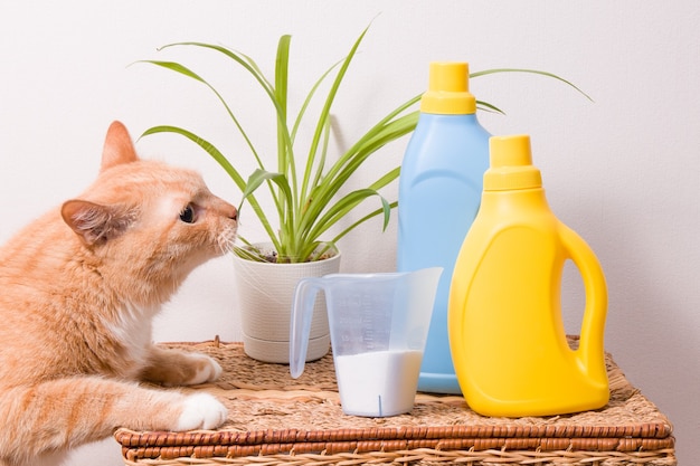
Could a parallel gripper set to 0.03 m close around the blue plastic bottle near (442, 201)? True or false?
False.
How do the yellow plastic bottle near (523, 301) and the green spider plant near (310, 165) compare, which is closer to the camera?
The yellow plastic bottle.
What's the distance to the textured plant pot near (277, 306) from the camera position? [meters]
1.39 m.
